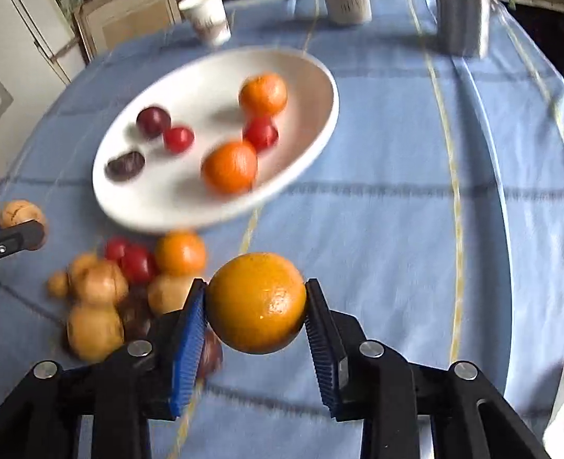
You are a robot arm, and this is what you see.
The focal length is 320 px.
> At what distance from the camera does pixel (420, 243) appear (cm)? Tell me briefly.
The depth at pixel (420, 243) is 21.1 centimetres.
> How much further away from here is pixel (48, 139) than pixel (496, 352) (cm)? Answer in a sentence.
Taking pixel (496, 352) as the reference, pixel (48, 139) is farther away by 28.5 centimetres.
> Tell me how far it is between pixel (496, 352) and pixel (420, 243). Give it in cm. Tell me briefly.
Pixel (496, 352) and pixel (420, 243) sit about 9.4 centimetres from each other.
> distance camera pixel (83, 242)
Give it in cm. Tell me briefly.
Looking through the camera, pixel (83, 242) is about 29.1 centimetres away.
> is pixel (345, 230) further away than 10 centimetres from cam
Yes
